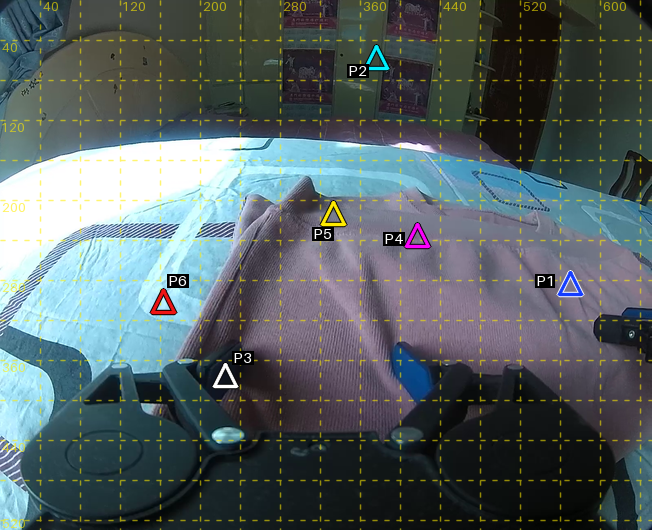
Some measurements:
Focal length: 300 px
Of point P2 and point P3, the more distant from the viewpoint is point P2.
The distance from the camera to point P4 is 23 centimetres.
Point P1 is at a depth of 19 centimetres.
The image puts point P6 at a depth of 19 centimetres.
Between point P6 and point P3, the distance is 10 centimetres.
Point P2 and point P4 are 226 centimetres apart.
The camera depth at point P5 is 26 centimetres.
